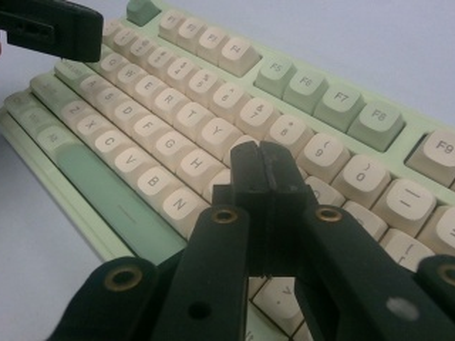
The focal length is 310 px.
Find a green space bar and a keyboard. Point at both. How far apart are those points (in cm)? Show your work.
Green space bar: pixel (144, 230), depth ≈ 13.2 cm
Keyboard: pixel (124, 125), depth ≈ 16.6 cm
Gap in the image plane ≈ 5.4 cm
Depth gap = 16.6 - 13.2 = 3.4 cm
Distance = √(gap in the image plane² + depth gap²) = √(5.4² + 3.4²) = 6.4 cm
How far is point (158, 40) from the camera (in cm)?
20.4
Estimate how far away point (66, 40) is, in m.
0.145
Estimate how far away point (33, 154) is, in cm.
17.3
